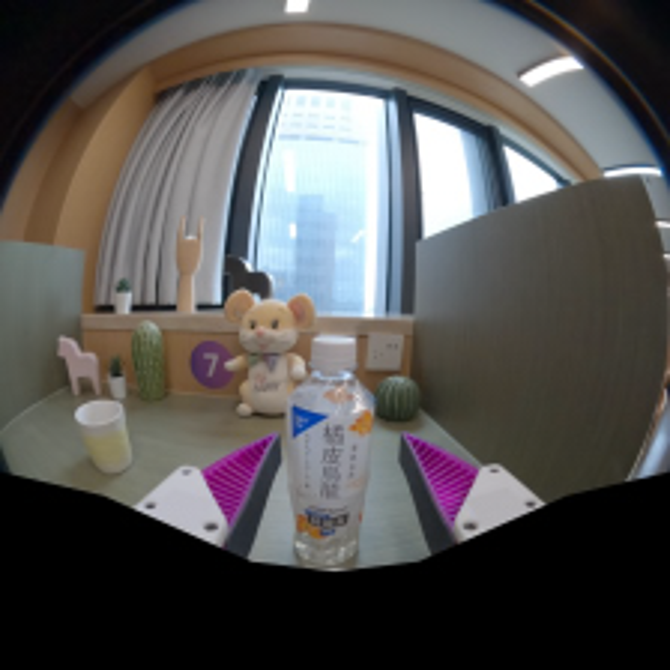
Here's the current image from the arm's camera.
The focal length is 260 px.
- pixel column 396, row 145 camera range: 43.7 inches
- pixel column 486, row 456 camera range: 13.2 inches
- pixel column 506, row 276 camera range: 11.9 inches
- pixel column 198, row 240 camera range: 25.0 inches
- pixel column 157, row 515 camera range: 2.2 inches
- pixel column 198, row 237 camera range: 25.1 inches
